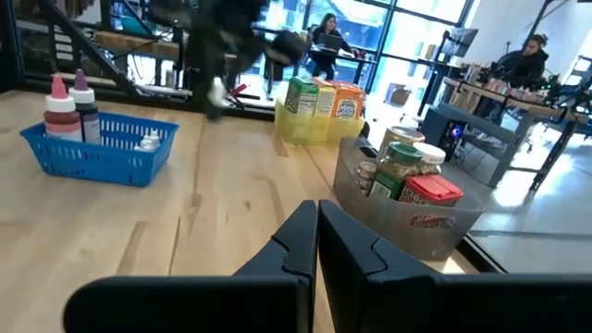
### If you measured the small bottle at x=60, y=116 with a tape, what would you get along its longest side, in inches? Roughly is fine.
3 inches

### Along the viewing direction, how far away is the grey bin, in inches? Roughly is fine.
13 inches

